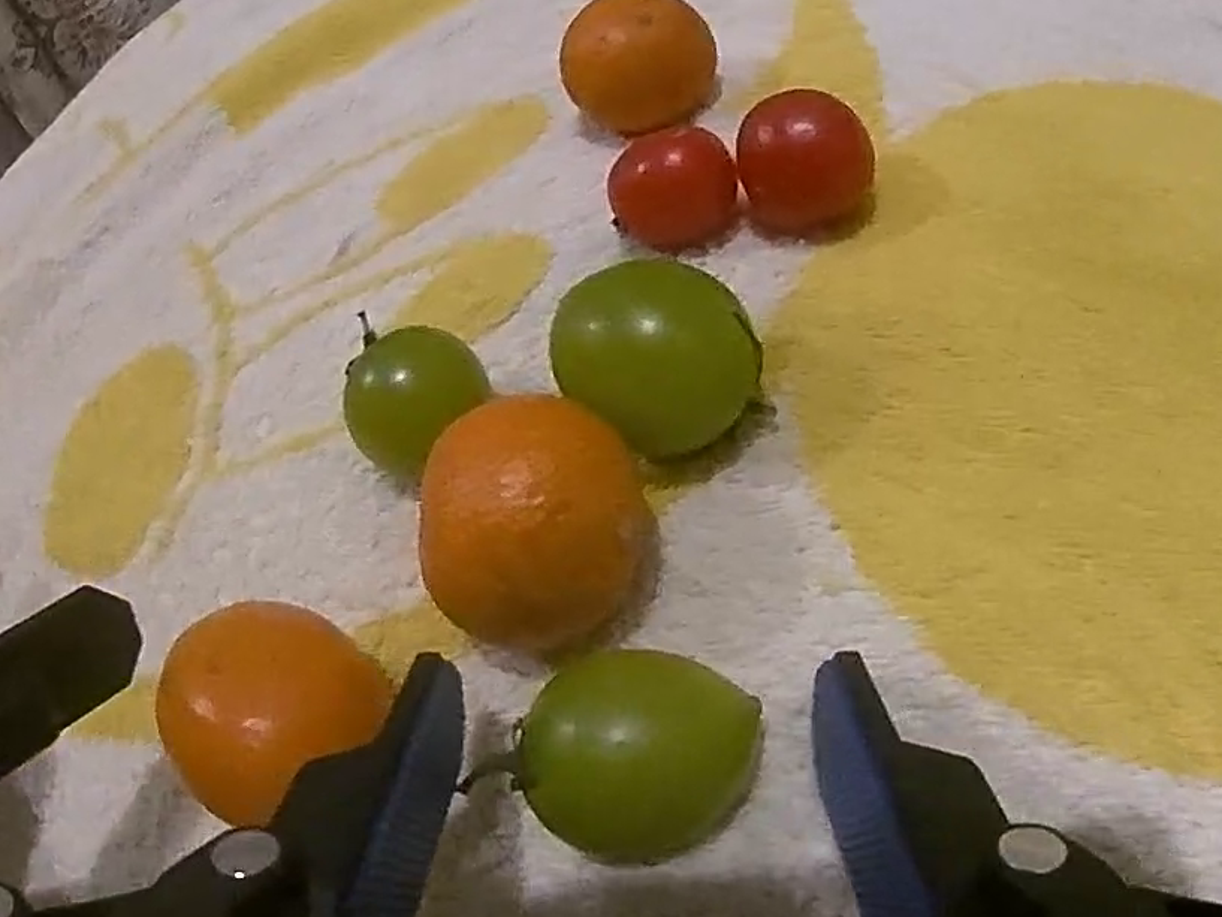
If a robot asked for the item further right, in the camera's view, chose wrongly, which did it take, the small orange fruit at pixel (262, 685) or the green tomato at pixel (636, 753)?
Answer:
the small orange fruit
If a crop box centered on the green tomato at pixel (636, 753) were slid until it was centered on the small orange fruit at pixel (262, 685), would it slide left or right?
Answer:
left
